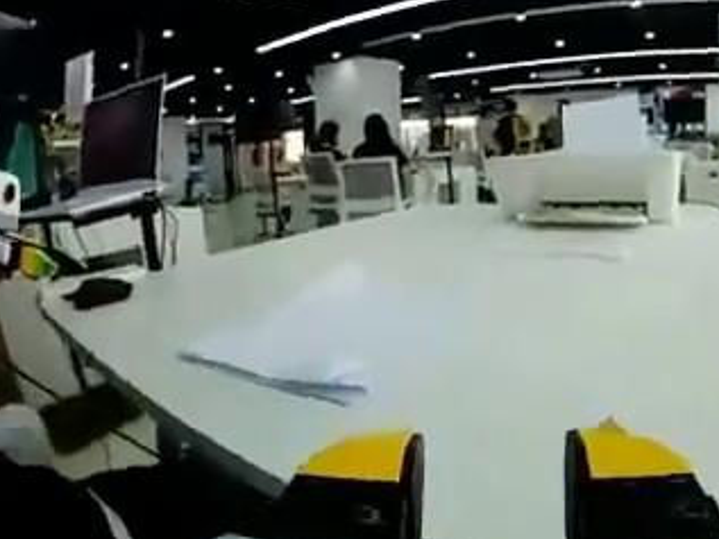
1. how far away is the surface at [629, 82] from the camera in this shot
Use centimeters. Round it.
The camera is 482 centimeters from the surface at [629, 82].
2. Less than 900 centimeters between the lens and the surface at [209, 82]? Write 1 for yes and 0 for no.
1
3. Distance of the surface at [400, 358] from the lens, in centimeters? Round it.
That's 40 centimeters.
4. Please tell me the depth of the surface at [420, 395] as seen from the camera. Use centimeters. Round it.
33 centimeters or so.
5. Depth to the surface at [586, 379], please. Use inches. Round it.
It's roughly 12 inches from the lens.
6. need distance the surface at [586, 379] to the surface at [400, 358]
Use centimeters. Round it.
It comes to 15 centimeters.
